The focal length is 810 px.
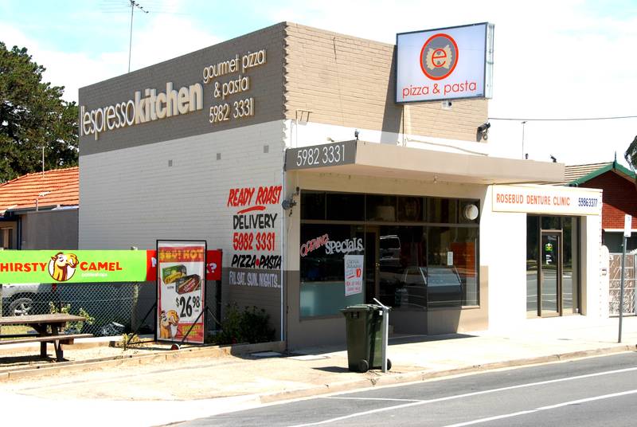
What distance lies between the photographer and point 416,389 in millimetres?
12398

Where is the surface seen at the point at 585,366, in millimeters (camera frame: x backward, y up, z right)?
(-14453, -2721, 4743)

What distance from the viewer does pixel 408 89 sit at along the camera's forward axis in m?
17.7

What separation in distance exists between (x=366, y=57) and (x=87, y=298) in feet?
25.9

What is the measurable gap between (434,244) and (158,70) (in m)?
7.80

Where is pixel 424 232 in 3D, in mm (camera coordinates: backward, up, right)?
(-18828, -433, 2440)

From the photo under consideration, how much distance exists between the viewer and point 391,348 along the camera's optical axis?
1630cm

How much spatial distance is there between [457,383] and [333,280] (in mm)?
4626

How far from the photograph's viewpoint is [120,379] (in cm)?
1288

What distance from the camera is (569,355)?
623 inches

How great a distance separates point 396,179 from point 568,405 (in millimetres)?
8267

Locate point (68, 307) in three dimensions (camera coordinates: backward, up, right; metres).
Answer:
(-16.47, -1.89, -5.05)

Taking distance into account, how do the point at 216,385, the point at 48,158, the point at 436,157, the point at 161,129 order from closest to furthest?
the point at 216,385 → the point at 436,157 → the point at 161,129 → the point at 48,158

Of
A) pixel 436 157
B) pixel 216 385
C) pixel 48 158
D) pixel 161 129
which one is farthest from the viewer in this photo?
pixel 48 158

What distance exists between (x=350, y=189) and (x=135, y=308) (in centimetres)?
513

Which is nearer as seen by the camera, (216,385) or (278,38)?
(216,385)

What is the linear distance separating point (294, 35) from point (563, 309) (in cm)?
1153

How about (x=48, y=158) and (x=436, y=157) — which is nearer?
(x=436, y=157)

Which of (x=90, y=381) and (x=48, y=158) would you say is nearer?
(x=90, y=381)

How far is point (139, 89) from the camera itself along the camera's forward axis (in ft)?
66.1

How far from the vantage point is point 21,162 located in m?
47.0

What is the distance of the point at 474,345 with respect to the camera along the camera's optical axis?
1694 cm

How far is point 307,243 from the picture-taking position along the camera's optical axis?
16.4 meters
